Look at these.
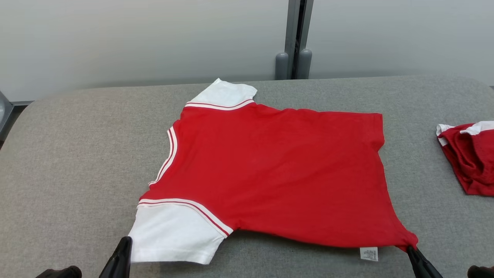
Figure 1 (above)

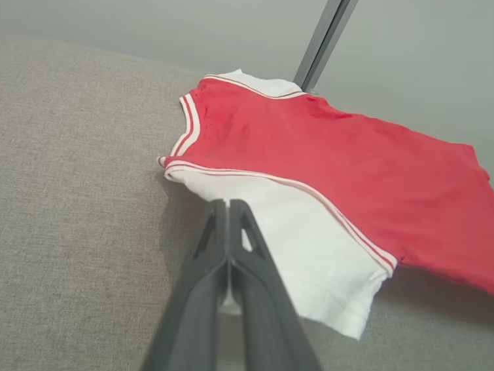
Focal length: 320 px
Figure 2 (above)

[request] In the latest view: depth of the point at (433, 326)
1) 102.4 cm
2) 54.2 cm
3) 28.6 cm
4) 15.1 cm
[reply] 3
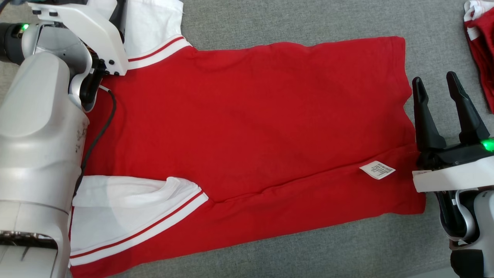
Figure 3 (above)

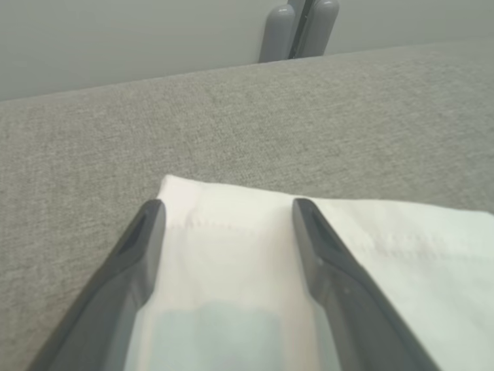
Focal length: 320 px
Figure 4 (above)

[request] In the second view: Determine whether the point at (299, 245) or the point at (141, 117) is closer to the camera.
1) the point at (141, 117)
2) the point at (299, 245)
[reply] 2
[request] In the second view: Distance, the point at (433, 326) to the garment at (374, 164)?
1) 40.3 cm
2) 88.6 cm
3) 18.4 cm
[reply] 3
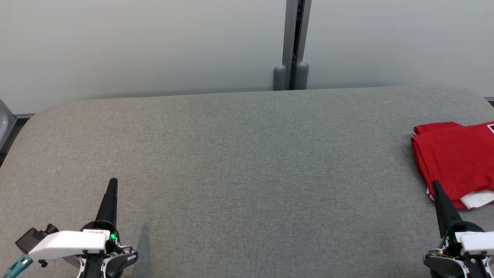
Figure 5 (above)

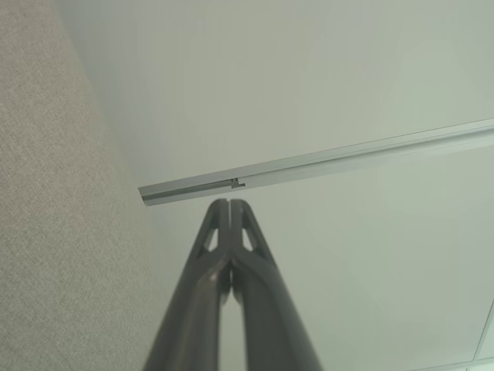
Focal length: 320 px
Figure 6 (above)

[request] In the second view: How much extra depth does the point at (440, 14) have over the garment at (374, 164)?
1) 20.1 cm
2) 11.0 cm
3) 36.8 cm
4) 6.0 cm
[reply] 3
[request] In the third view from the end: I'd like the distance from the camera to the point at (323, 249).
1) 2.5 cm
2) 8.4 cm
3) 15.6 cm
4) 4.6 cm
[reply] 2
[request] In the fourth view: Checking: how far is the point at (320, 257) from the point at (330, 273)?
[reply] 0.5 cm
